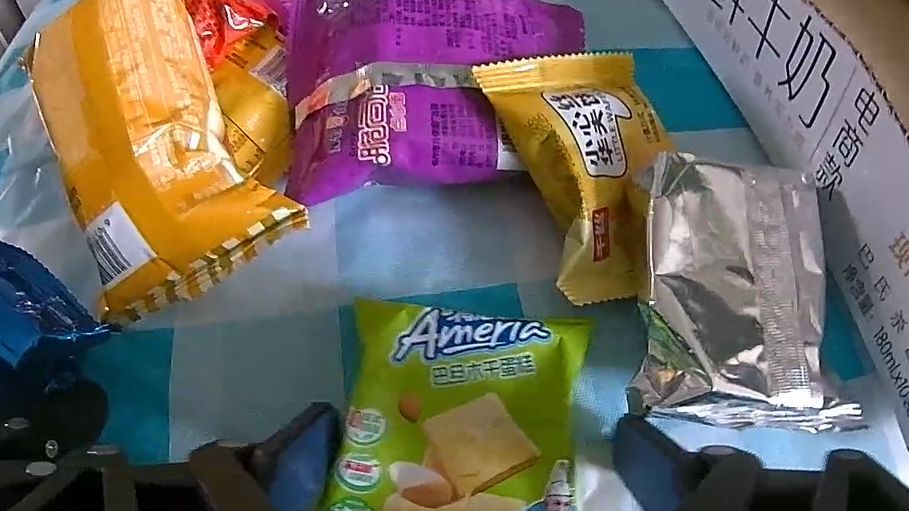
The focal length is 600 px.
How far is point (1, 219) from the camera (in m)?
0.20
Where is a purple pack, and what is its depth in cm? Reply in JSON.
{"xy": [386, 101], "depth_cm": 17.7}
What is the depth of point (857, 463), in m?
0.07
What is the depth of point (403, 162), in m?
0.18
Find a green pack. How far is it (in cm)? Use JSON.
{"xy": [453, 469], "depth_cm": 12.5}
